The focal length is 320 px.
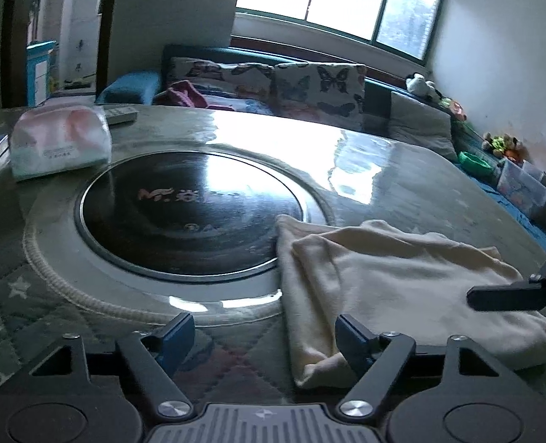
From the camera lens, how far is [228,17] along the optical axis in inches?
63.67

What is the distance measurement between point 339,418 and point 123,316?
0.528 ft

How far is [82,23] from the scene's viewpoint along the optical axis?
270.0cm

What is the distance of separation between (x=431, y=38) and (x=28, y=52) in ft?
11.904

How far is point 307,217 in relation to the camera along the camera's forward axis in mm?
316

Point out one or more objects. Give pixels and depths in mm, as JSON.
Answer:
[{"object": "cream folded cloth", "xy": [390, 279], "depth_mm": 227}, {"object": "glossy table", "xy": [369, 157], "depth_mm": 527}]

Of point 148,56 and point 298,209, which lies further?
point 148,56

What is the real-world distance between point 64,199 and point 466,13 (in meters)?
3.250

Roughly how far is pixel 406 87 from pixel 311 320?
2732 millimetres

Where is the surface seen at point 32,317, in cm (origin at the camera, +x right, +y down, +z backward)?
(-15.6, 5.9, -15.2)

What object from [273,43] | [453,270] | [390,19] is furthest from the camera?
[390,19]

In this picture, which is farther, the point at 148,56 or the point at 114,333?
the point at 148,56

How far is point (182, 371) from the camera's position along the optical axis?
0.510 feet

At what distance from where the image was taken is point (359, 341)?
0.337 feet

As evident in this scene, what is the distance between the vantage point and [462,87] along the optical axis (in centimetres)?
222.0

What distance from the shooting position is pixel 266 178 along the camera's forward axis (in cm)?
37.1

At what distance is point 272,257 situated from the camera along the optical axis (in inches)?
10.12

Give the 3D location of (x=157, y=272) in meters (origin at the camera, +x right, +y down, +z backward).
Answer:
(-0.084, 0.036, -0.216)
